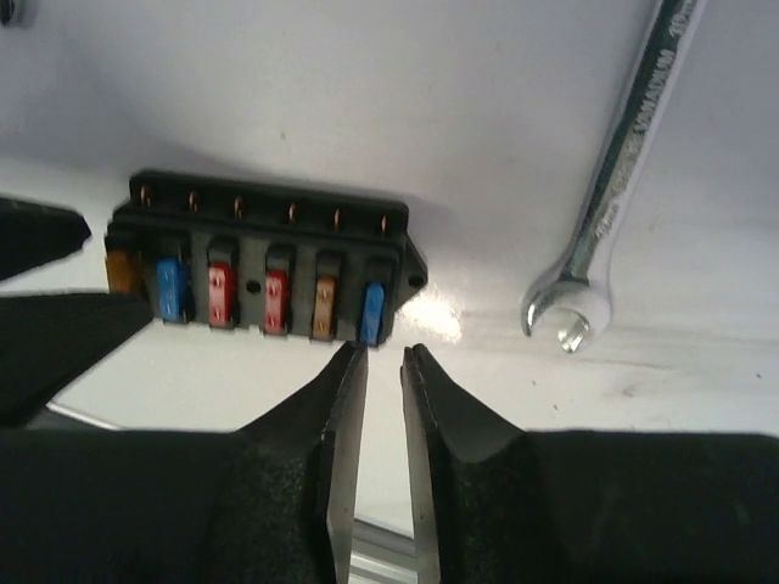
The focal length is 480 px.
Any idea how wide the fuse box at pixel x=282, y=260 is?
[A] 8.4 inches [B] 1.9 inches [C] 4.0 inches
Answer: [B]
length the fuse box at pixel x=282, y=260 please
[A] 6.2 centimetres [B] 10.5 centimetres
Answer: [B]
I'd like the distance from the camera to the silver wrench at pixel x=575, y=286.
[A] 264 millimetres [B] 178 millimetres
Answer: [B]
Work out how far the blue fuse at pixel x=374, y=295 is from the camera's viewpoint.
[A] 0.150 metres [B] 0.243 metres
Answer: [A]
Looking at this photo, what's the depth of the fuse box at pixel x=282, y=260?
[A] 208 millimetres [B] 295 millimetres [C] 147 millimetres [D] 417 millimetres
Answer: [C]
